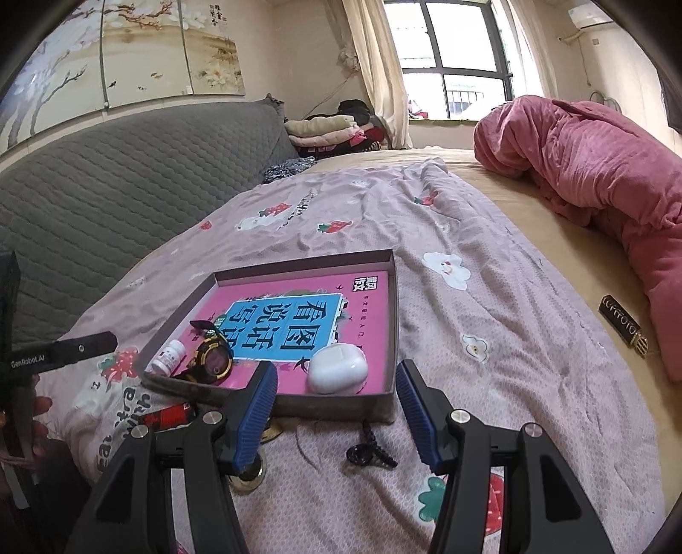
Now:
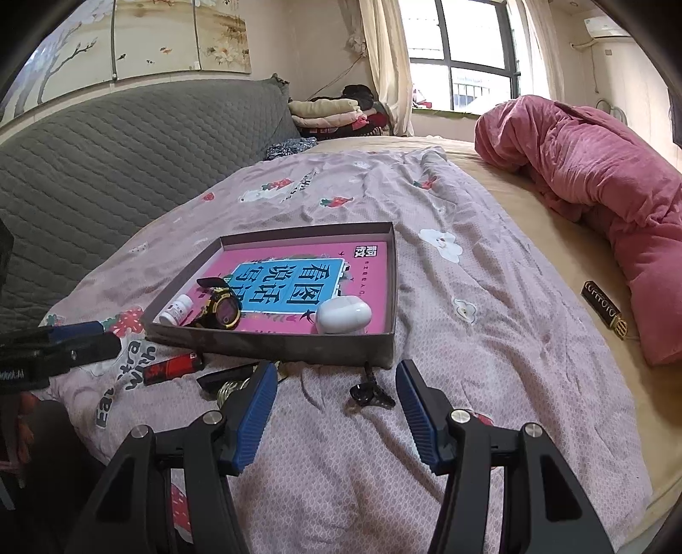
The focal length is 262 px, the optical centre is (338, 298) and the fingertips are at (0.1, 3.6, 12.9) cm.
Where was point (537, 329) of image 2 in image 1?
[555, 361]
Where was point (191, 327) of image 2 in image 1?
[181, 380]
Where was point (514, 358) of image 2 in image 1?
[530, 402]
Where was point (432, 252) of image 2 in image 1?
[436, 281]
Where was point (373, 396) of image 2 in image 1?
[372, 457]
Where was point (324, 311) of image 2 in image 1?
[317, 365]
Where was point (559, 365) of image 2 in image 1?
[578, 402]
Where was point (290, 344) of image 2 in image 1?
[283, 399]
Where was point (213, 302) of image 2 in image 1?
[201, 354]
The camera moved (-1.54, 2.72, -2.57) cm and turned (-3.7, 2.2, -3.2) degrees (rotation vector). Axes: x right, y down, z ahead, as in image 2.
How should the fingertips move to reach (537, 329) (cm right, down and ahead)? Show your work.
Match in image 1: (555, 361)
Lens distortion: too large to triangulate
Estimated depth ≈ 21.9 cm
Right of the camera ≈ 21.3 cm
Down from the camera ≈ 3.3 cm
From the fingertips = (right, down, depth) − fingertips = (21.3, 3.3, 21.9) − (0.1, 3.6, 12.9) = (21.2, -0.3, 9.0) cm
Between the fingers? no
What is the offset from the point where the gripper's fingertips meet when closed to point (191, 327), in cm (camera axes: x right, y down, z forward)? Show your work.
Match in image 1: (181, 380)
Lens distortion: too large to triangulate
Estimated depth ≈ 23.5 cm
Right of the camera ≈ -15.0 cm
Down from the camera ≈ 3.0 cm
From the fingertips = (right, down, depth) − fingertips = (-15.0, 3.0, 23.5) − (0.1, 3.6, 12.9) = (-15.1, -0.6, 10.6) cm
Between the fingers? no
